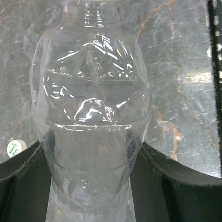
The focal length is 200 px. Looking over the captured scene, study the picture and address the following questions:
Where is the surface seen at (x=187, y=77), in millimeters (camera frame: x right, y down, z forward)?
(93, -41, 255)

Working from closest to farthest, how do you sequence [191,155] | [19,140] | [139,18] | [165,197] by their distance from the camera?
1. [165,197]
2. [191,155]
3. [139,18]
4. [19,140]

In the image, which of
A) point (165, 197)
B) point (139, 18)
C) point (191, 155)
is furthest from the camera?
point (139, 18)

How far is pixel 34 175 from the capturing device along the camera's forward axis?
0.092 meters

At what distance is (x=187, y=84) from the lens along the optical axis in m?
0.254

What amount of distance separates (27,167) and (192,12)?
268mm

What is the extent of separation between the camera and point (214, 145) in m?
0.241

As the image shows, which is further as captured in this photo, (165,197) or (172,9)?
(172,9)

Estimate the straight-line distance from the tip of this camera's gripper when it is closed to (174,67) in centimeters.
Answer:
16.3

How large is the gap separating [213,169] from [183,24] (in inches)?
7.08

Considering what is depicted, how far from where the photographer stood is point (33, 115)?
30.9cm

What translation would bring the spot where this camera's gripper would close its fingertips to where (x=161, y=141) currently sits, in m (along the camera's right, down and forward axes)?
(0.077, 0.020, 0.108)

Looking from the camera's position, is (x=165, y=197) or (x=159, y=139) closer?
(x=165, y=197)

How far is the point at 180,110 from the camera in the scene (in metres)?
0.254

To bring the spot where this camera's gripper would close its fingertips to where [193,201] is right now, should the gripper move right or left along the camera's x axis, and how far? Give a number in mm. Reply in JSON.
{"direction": "right", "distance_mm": 36}

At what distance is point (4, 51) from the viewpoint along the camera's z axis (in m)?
0.336

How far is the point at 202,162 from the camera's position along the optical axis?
24.3 centimetres

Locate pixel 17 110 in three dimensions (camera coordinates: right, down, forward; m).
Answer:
(-0.155, 0.000, 0.319)

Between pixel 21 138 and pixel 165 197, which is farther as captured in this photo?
pixel 21 138

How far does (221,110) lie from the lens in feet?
0.794

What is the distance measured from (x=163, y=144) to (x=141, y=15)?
0.175 m

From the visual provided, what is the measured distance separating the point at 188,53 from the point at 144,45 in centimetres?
5.6

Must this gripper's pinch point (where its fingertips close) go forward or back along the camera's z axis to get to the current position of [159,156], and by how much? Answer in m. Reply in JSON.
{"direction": "back", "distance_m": 0.048}

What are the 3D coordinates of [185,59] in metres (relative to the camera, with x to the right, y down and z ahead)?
(0.092, -0.064, 0.257)

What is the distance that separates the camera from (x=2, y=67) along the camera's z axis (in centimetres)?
33.4

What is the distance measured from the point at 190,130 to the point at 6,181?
8.93 inches

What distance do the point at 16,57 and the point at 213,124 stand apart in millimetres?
312
